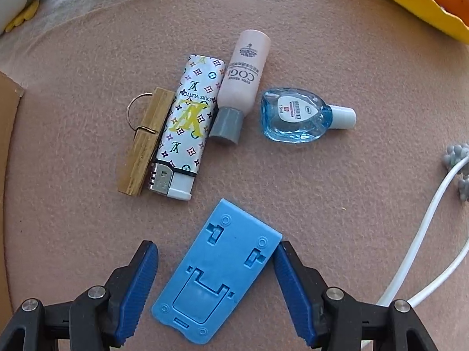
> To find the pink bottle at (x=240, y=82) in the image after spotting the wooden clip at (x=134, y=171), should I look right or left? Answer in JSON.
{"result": "right"}
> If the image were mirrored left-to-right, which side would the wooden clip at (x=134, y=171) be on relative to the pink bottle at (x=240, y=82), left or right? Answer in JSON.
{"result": "right"}
